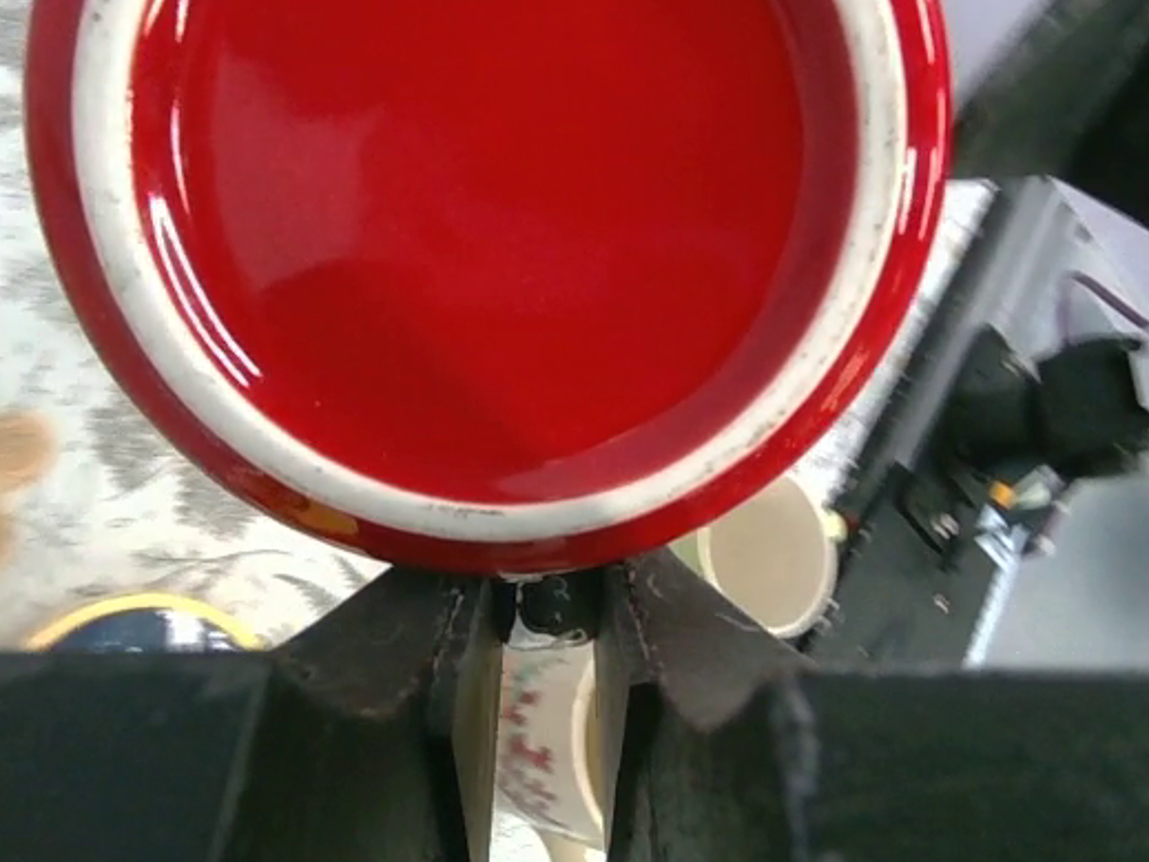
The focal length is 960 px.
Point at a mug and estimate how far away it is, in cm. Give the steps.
Location: (488, 145)
Edge pixels: (38, 206), (937, 206)
Size in pixels = 937 - 38 = 899 px
Physical size ≈ 8.2 cm
Depth = focal length * physical size / size in pixels = 960 * 8.2 / 899 = 8.8 cm
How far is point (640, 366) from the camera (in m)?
0.094
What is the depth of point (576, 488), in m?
0.092
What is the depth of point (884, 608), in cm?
61.4
